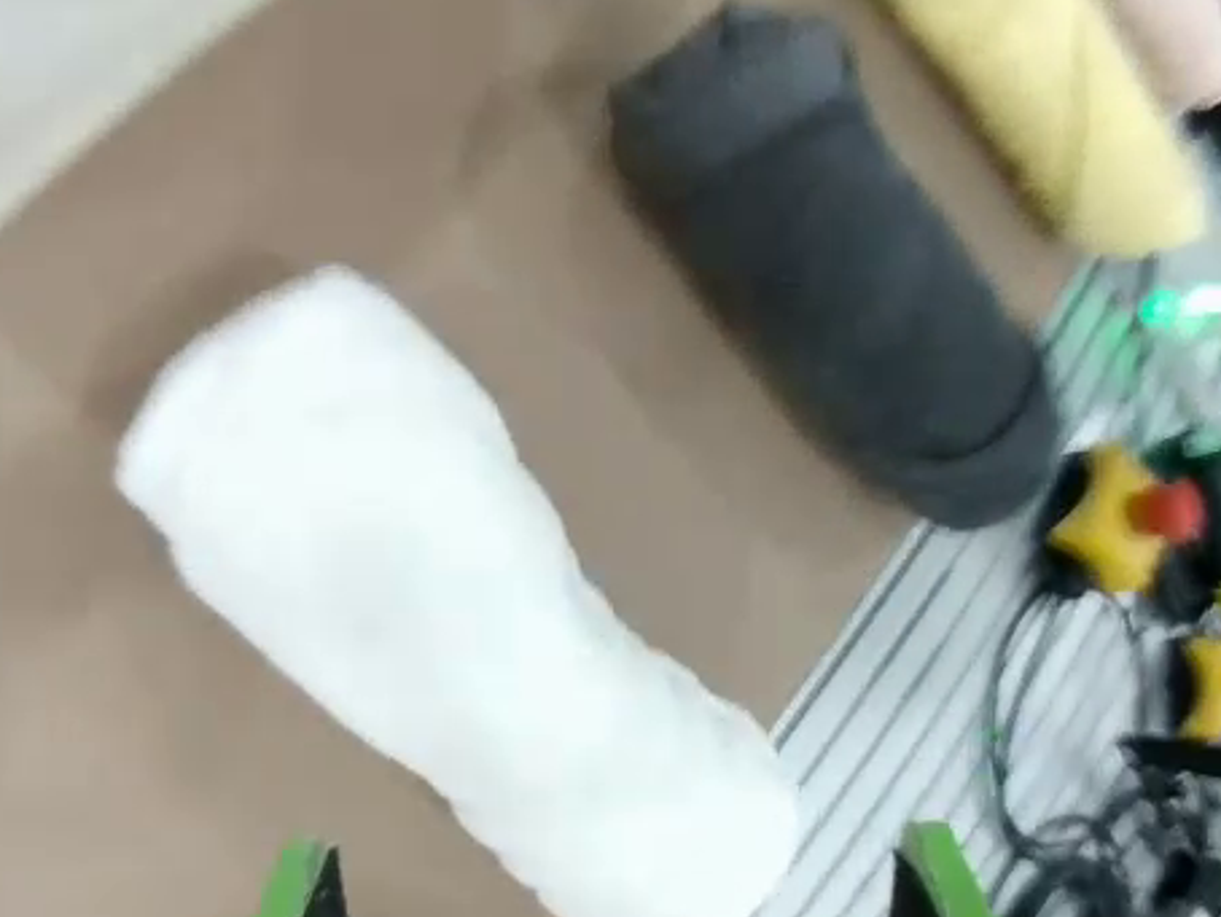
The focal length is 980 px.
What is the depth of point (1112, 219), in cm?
37.7
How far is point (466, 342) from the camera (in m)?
0.299
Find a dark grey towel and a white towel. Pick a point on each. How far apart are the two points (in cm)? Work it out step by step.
Dark grey towel: at (840, 259), depth ~ 28.5 cm
White towel: at (450, 603), depth ~ 22.6 cm
Difference in the image plane ~ 15.2 cm
Depth difference = 28.5 - 22.6 = 5.9 cm
Total distance = sqrt(difference in the image plane**2 + depth difference**2) = sqrt(15.2**2 + 5.9**2) = 16.3 cm
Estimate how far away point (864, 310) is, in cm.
29.5
